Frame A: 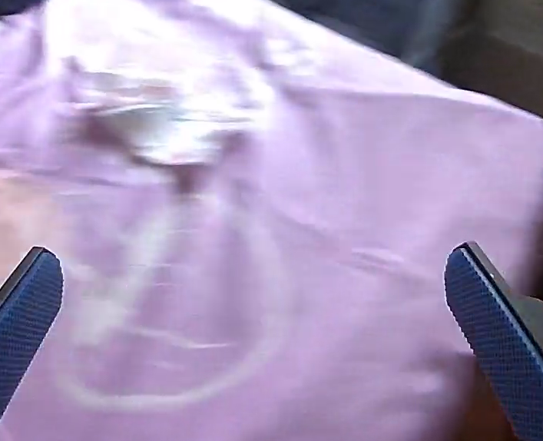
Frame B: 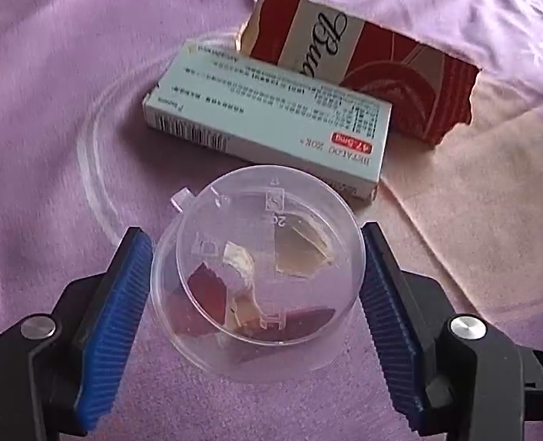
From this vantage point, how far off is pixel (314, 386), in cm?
15.5
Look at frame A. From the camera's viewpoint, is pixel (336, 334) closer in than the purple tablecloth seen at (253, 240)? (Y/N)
Y
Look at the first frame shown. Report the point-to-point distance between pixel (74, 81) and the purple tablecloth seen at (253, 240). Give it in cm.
25.3
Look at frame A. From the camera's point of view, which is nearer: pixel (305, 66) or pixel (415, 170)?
pixel (415, 170)
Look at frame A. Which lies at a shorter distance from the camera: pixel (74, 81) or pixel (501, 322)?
pixel (501, 322)
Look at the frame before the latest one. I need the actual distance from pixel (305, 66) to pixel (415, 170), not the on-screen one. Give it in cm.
16.9
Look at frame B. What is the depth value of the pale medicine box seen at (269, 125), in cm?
19.2
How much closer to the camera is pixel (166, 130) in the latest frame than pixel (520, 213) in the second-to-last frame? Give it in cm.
12.5
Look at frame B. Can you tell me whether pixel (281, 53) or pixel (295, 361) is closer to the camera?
pixel (295, 361)
